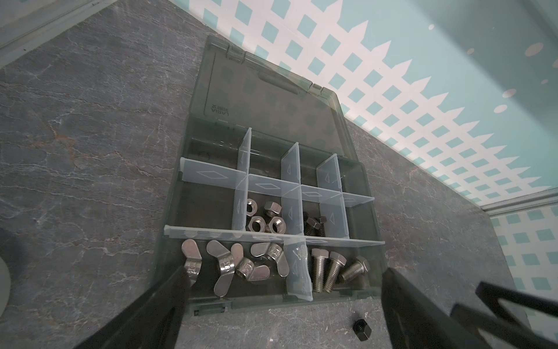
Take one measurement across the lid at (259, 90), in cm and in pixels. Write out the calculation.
Actual span: about 30.4 cm
Edge pixels: (198, 74), (342, 113)
Span in the image = sqrt((342 - 198)^2 + (113 - 74)^2) = 149 px
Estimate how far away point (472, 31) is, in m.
0.346
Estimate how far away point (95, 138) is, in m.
0.222
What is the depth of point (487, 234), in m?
0.595
